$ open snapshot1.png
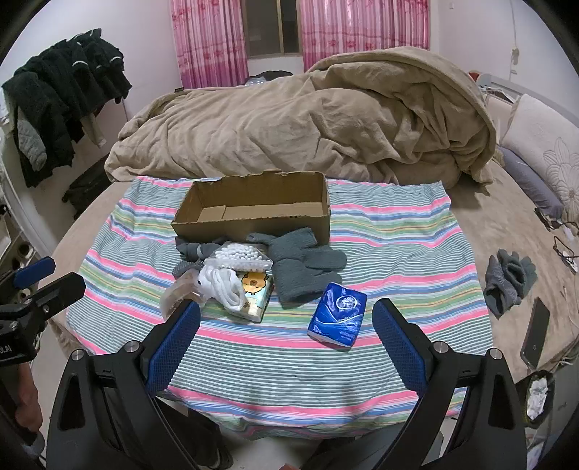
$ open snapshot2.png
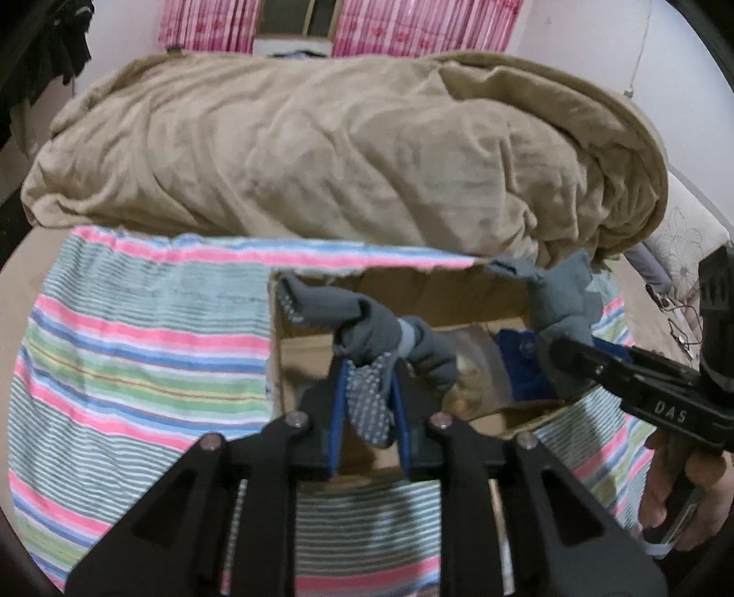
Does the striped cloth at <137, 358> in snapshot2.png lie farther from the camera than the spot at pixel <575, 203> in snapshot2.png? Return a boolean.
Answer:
false
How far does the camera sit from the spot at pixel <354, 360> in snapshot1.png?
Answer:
9.0 inches
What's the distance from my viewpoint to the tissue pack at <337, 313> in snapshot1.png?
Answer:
10.0 inches
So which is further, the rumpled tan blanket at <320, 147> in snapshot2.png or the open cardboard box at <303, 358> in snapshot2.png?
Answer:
the rumpled tan blanket
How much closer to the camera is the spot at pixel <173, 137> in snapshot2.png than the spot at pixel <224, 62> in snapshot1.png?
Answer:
69.1 inches
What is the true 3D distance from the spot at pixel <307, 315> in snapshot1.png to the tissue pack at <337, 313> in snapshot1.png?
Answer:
1.6 inches
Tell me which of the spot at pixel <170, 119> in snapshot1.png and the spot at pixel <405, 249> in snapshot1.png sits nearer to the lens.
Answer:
the spot at pixel <405, 249> in snapshot1.png
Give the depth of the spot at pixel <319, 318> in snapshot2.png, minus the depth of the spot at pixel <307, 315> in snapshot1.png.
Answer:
-6.1 inches
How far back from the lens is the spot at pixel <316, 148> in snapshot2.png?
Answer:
10.5 inches
